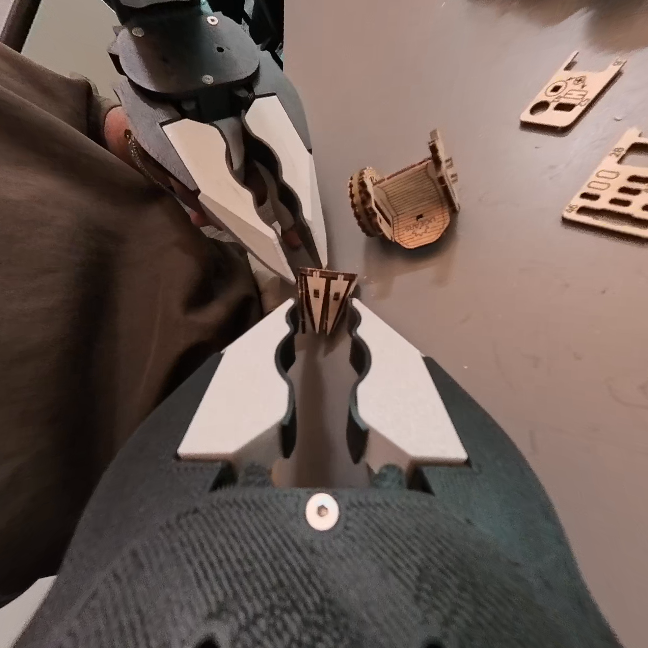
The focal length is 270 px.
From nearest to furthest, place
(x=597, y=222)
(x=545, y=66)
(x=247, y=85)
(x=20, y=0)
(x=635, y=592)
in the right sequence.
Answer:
1. (x=635, y=592)
2. (x=597, y=222)
3. (x=545, y=66)
4. (x=247, y=85)
5. (x=20, y=0)

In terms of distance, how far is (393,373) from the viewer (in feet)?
0.282

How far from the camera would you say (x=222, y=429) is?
6.9 cm

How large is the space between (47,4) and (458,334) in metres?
3.520

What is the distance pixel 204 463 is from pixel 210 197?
124 mm

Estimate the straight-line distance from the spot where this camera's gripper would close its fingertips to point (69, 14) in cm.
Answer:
345.2

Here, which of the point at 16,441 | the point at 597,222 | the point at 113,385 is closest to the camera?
the point at 597,222

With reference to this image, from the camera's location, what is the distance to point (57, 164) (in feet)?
0.795

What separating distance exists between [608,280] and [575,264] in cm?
1.1

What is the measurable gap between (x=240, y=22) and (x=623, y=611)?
165.5 cm

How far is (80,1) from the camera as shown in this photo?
6.824ft

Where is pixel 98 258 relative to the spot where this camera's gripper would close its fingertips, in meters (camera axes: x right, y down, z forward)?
(-0.196, -0.043, 0.084)

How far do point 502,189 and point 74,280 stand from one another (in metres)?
0.299

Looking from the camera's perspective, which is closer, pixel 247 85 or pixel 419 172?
pixel 419 172

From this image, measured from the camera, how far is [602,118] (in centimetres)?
11.0

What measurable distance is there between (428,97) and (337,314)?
5.69 inches

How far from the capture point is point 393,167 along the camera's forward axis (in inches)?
6.58

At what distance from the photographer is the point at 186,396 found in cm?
7.8

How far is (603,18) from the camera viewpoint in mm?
118

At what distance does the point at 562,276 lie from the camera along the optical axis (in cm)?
10.5

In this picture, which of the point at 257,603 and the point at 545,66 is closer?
the point at 257,603

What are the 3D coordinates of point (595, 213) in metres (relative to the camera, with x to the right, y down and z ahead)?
(0.103, -0.042, 0.103)

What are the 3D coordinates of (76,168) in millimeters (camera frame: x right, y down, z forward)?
(-228, -143, 250)

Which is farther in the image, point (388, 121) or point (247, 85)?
point (388, 121)

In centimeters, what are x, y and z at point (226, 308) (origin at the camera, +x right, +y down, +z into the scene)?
(-9.5, -1.5, 26.5)

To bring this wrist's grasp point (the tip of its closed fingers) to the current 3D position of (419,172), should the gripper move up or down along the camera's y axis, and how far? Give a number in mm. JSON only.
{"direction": "up", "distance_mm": 51}

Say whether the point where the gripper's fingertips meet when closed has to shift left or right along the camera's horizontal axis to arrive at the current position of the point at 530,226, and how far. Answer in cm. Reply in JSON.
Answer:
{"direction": "right", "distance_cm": 8.8}
